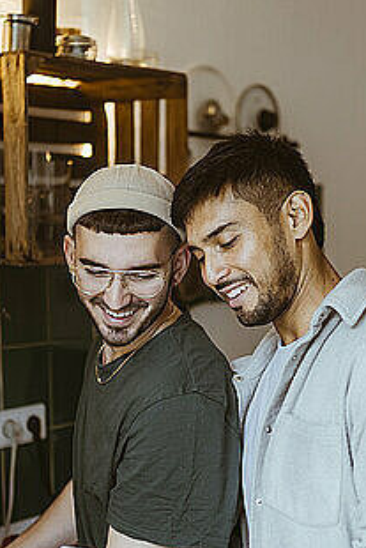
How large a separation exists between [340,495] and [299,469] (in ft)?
0.22

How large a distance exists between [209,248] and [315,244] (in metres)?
0.16

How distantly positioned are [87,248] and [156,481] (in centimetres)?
38

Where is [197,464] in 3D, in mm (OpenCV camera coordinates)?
(20, 273, 1595)

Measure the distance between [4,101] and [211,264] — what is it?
75 centimetres

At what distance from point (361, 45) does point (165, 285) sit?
2142mm

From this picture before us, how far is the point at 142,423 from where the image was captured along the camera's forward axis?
1.62m

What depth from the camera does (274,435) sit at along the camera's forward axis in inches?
61.8

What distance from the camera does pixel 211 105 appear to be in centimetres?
298

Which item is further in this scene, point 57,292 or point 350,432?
point 57,292

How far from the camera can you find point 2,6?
243cm

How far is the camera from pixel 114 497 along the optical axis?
63.3 inches

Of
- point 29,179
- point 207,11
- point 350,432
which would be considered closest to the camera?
point 350,432

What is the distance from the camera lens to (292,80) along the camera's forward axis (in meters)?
3.32

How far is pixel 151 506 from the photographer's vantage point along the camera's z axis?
5.14ft

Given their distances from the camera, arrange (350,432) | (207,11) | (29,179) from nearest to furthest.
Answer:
(350,432) → (29,179) → (207,11)

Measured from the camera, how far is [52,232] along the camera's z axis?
2.23 meters

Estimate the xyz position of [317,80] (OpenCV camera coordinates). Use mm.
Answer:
(405, -582, 3425)

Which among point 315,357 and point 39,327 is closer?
point 315,357

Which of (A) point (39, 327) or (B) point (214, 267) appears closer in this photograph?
(B) point (214, 267)

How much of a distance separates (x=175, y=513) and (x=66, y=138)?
104 cm

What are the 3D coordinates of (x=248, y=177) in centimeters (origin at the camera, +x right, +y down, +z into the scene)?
(9, -14, 159)

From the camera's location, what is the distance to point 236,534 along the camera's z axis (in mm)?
1673
